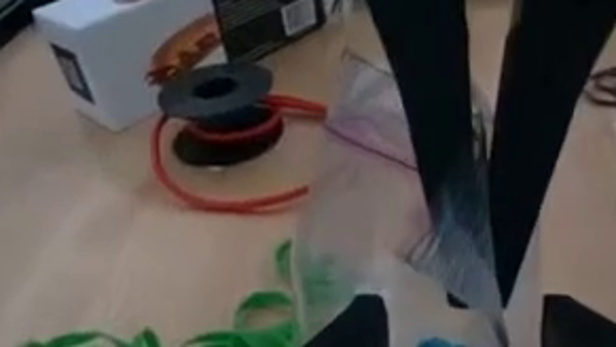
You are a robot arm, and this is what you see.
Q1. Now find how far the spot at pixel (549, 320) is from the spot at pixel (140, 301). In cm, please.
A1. 25.7 centimeters

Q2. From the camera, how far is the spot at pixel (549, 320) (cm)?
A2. 9.9 centimeters

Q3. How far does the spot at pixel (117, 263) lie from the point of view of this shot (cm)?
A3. 35.2 centimeters

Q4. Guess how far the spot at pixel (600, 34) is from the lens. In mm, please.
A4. 104 millimeters

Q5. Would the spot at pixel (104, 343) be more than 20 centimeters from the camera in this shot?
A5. yep

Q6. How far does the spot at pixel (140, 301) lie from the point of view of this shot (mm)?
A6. 327 millimeters

